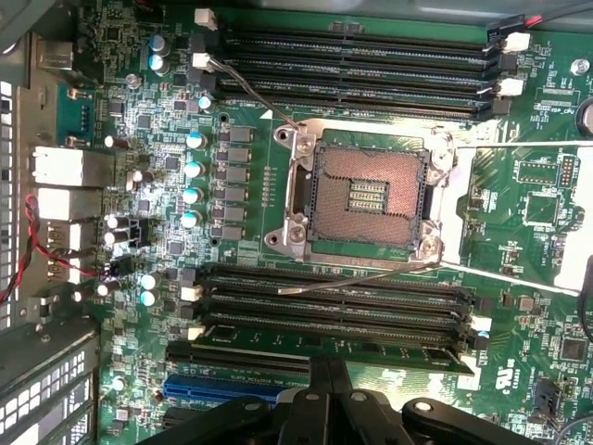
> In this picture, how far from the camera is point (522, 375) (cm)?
Estimated at 20.0 centimeters.
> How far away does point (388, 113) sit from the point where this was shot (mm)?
Around 190 millimeters.
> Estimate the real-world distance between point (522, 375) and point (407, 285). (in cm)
Roughly 8.3 centimeters.
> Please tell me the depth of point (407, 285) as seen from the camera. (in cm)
19.7 centimeters or so.
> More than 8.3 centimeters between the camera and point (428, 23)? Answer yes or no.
Yes
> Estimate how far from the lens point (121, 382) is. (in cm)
Close to 21.0 centimeters.
